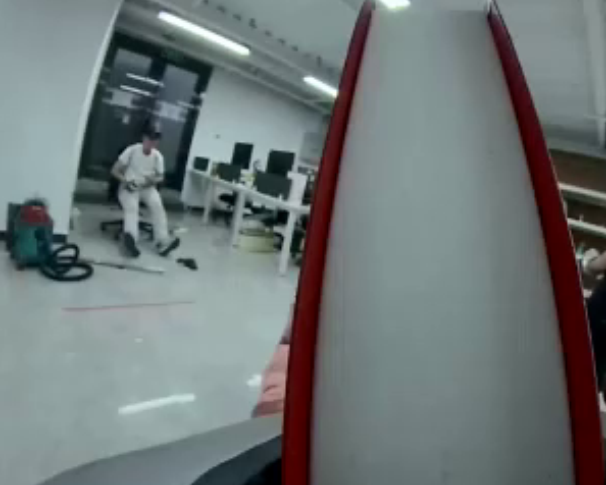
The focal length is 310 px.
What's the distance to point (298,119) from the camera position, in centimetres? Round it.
That's 576 centimetres.
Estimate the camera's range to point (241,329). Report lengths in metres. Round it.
Approximately 2.05 metres.
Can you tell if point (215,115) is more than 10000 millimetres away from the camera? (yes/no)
no
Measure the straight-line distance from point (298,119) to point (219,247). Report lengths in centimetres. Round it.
About 317 centimetres.
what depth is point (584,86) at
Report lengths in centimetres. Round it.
Roughly 207 centimetres from the viewpoint.
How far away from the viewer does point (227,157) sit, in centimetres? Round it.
Roughly 561 centimetres from the viewpoint.
